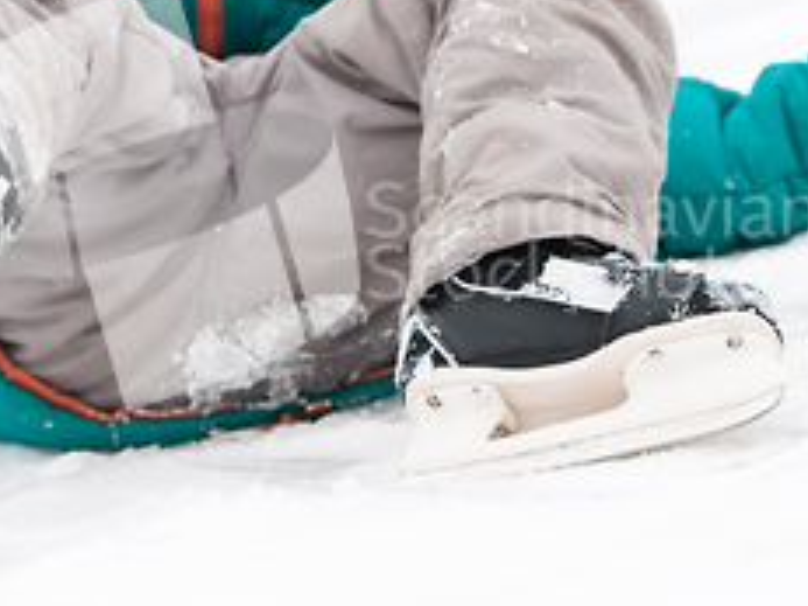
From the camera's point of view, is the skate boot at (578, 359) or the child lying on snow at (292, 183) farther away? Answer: The child lying on snow.
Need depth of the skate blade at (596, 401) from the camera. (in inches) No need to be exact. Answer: Approximately 47 in.
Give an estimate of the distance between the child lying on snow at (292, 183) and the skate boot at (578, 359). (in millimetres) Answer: Approximately 279 mm.
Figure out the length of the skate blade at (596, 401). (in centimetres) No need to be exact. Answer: Approximately 20 cm.
